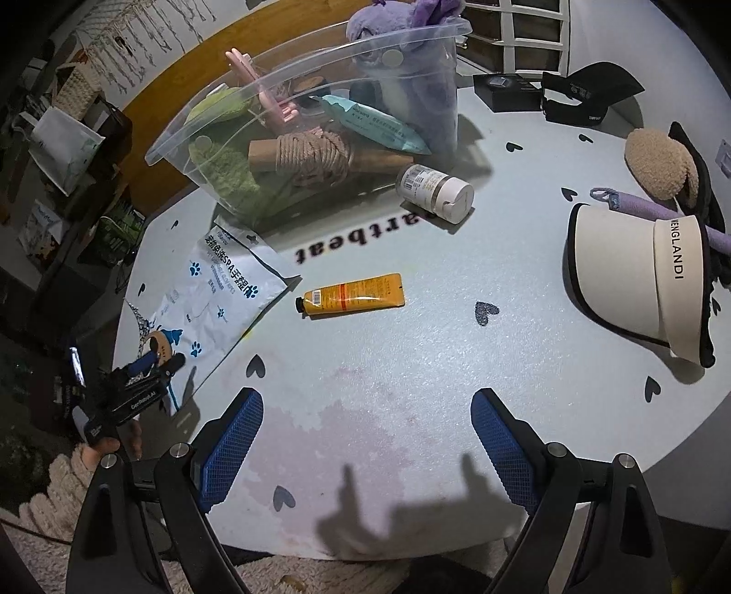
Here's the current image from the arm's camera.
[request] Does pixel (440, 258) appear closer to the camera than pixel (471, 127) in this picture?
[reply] yep
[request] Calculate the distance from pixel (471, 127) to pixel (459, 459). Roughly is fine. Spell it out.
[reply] four hundred sixty-two millimetres
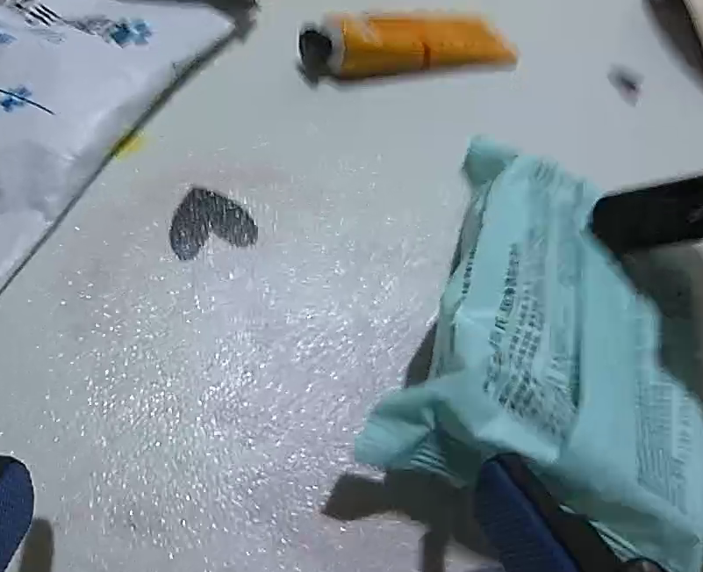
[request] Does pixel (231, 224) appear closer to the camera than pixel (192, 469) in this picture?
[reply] nope
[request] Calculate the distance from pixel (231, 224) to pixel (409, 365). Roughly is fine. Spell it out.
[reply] seventy-two millimetres
